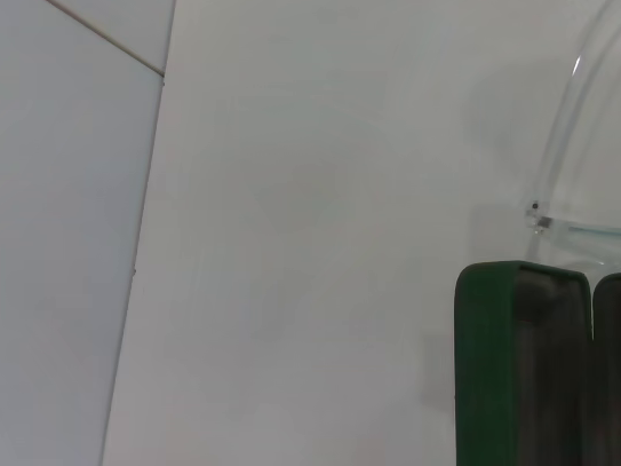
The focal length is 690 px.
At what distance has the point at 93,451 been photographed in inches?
15.79

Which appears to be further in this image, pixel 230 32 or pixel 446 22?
pixel 230 32

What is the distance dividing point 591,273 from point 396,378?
9.7 cm

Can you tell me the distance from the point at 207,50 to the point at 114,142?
0.299 ft

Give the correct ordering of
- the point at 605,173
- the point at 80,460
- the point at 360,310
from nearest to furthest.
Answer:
the point at 605,173, the point at 360,310, the point at 80,460

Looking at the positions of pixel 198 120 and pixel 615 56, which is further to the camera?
pixel 198 120

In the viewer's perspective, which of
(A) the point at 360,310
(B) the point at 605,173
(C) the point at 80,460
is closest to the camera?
(B) the point at 605,173

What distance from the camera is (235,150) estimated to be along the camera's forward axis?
0.43m

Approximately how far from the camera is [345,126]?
38.4 centimetres

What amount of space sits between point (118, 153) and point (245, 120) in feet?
0.28

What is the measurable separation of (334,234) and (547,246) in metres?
0.11

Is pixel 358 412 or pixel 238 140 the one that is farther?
pixel 238 140

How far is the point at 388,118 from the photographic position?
0.37m

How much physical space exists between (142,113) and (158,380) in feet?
0.58

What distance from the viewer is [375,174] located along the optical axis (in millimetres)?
363

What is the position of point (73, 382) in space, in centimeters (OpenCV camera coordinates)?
(-13.3, 8.4, 39.4)

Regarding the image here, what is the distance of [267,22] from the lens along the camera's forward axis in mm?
448

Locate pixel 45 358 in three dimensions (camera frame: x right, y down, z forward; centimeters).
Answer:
(-14.4, 6.8, 37.9)

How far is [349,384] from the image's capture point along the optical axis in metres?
0.33

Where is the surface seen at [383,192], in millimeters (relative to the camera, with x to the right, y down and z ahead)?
(37, -21, 356)

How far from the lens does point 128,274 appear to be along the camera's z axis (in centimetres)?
43.8

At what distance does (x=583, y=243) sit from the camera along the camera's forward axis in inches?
11.52
